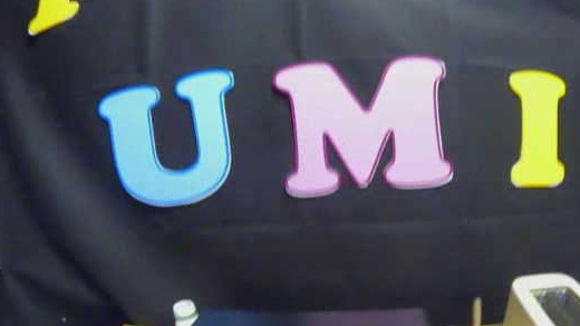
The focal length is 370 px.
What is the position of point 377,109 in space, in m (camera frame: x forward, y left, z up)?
(0.655, -0.158, 0.115)

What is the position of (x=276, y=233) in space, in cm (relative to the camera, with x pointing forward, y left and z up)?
(70.3, 2.8, -15.8)

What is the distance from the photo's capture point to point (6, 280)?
0.705 metres

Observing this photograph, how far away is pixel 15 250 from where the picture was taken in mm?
732

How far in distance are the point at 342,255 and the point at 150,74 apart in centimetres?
58.1

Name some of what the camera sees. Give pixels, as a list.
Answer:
- small white bottle [186,316]
- wooden stick [476,318]

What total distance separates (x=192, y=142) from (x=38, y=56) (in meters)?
0.545

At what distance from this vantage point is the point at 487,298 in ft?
2.148

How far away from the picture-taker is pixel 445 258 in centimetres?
66.3

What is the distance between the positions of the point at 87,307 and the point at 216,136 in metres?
0.613

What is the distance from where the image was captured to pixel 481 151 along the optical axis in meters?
0.641

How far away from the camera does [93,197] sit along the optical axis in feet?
2.433

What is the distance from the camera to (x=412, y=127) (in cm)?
65.1

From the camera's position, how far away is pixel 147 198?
0.734 m

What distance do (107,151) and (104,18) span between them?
0.364 m
